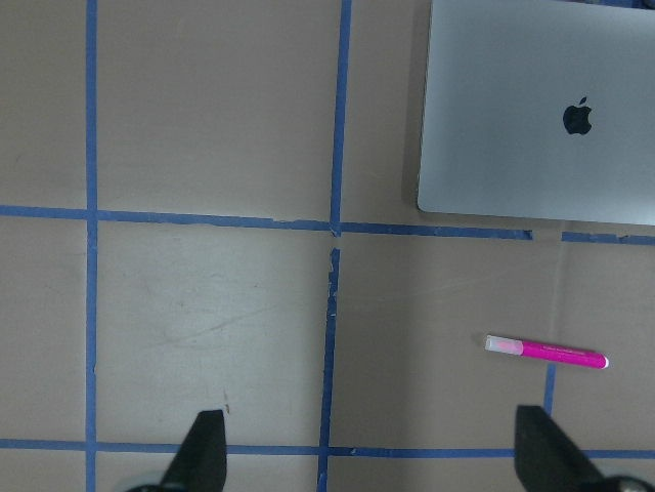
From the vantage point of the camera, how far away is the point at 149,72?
1.476ft

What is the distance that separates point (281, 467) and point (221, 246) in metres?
0.243

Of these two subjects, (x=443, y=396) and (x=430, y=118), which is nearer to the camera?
(x=430, y=118)

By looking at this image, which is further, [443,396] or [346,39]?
[443,396]

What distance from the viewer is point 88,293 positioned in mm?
469

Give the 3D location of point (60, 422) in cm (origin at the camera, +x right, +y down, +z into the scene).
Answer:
(-27.6, 18.1, 48.1)

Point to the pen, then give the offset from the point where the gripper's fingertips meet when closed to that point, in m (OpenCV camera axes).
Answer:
(547,352), offset (0.214, 0.054, 0.337)

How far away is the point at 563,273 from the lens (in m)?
0.500

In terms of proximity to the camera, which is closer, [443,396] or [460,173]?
[460,173]

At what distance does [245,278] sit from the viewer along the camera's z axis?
1.565ft

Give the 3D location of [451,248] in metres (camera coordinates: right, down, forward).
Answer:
(0.123, 0.004, 0.488)

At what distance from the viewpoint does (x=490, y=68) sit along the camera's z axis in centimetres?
46.3

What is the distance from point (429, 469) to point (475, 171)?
322mm

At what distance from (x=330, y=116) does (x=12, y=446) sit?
46.4 centimetres

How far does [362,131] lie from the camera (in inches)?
18.45

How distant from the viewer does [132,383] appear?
18.95 inches

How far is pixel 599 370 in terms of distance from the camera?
0.515 metres

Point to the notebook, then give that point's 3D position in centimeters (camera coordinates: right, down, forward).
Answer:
[541,112], at (20.9, -13.2, 47.0)

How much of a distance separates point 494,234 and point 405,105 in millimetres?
160
